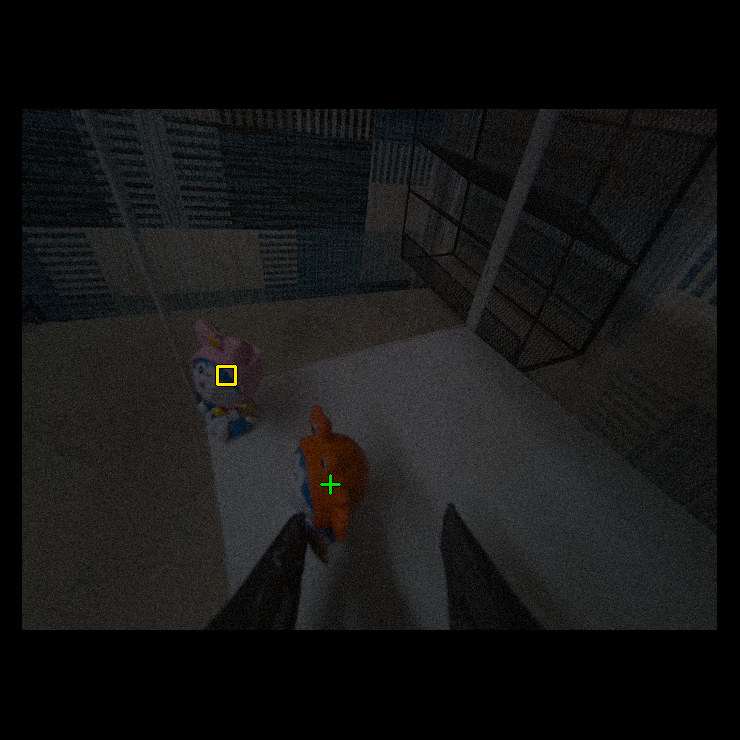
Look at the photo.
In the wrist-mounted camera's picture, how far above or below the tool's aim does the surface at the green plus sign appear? up by 18mm
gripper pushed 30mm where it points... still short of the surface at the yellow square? yes
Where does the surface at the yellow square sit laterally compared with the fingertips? left by 60mm
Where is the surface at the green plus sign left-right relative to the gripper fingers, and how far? left by 12mm
